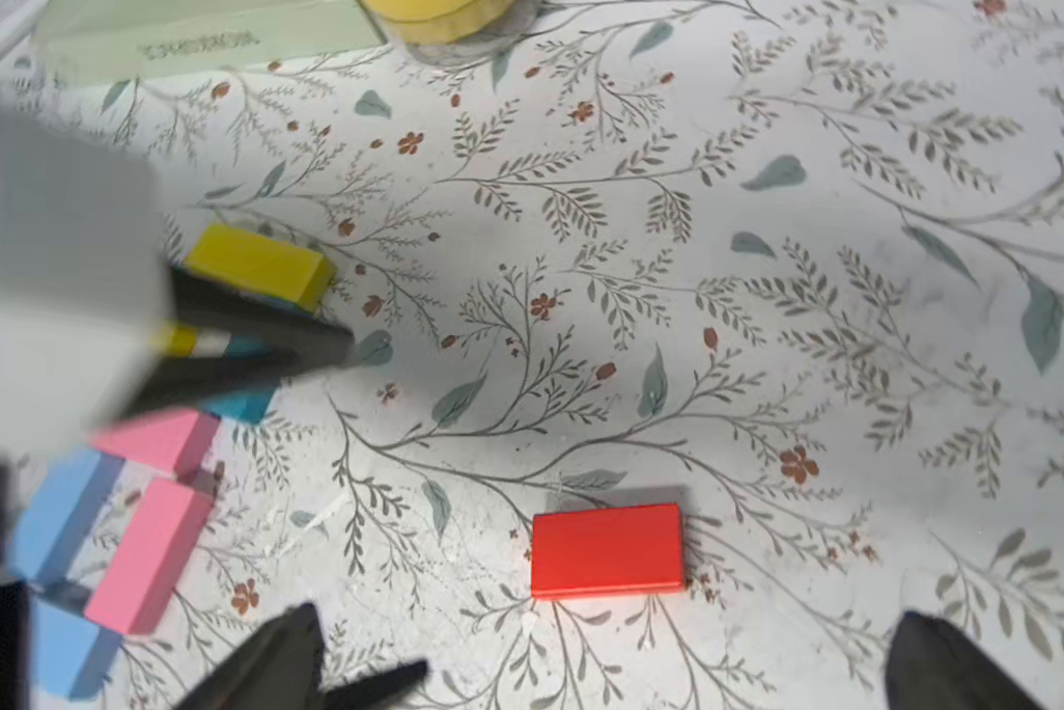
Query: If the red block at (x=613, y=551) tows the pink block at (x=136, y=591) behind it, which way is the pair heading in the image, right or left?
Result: right
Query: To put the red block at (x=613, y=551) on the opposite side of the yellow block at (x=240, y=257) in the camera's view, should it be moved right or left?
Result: left
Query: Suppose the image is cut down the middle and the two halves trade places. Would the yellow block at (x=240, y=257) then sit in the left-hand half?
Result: no
